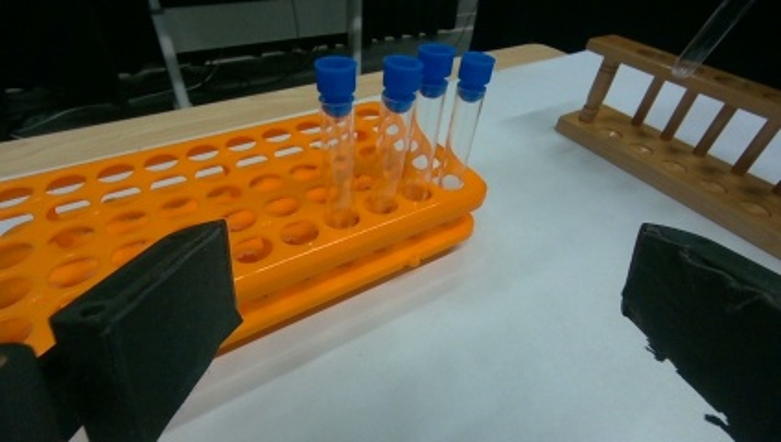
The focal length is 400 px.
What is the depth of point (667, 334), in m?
0.07
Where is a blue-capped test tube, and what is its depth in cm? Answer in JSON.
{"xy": [334, 69], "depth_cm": 15.0}
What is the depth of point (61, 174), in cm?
21.0
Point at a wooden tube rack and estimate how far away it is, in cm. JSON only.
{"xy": [713, 186], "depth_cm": 30.4}
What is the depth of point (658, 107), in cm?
43.7
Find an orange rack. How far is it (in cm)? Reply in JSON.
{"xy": [87, 212], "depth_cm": 19.1}
